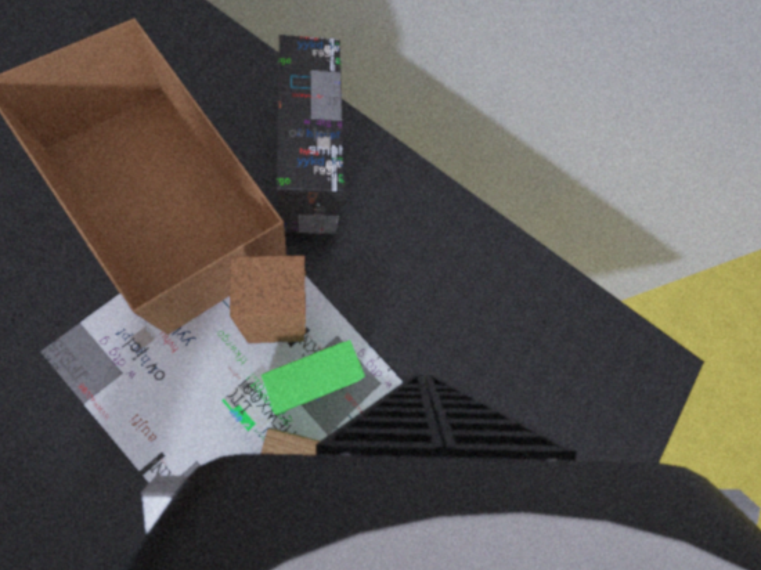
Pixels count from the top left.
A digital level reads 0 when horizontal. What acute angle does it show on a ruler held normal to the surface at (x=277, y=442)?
~90 deg.

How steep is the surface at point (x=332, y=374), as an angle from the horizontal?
~0 deg.

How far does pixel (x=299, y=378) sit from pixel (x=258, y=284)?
~11.3 cm.

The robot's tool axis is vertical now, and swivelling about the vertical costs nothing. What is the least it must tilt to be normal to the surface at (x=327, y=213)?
~90 deg.

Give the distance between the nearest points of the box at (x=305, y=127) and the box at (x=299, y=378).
~13.7 cm.

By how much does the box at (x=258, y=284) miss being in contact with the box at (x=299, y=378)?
~2.3 cm.

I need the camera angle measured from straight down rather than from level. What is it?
~18 deg.

